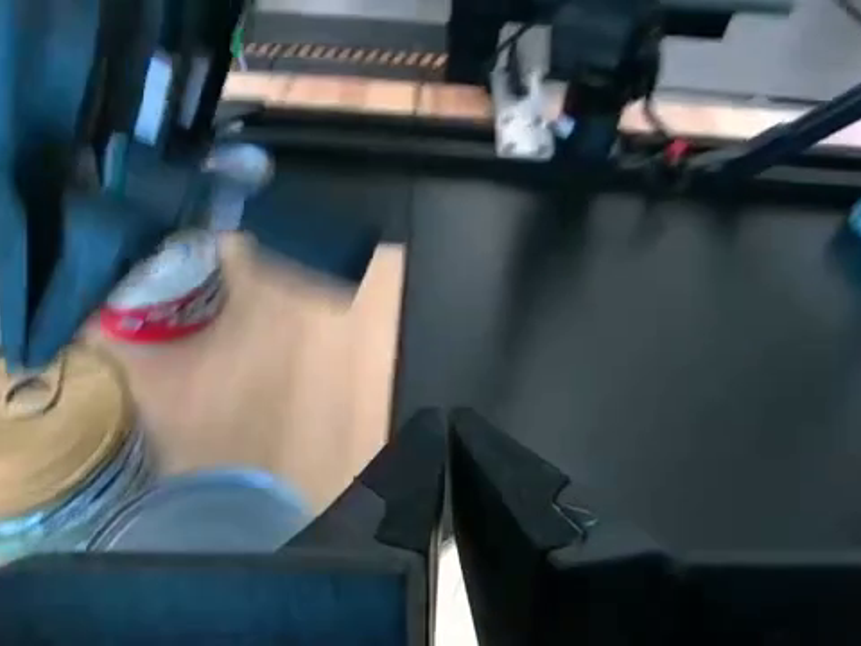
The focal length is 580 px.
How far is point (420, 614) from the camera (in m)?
0.036
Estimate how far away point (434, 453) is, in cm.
8.3
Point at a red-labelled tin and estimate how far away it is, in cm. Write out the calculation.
Location: (165, 302)
Edge pixels: (127, 340), (218, 249)
Size in the image = √((218 - 127)² + (340 - 249)²) = 129 px
Real size ≈ 7.4 cm
Distance = focal length × real size / size in the image = 580 × 7.4 / 129 = 33.3 cm
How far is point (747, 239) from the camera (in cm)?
49.0
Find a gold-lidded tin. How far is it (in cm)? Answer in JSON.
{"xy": [18, 460], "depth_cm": 21.2}
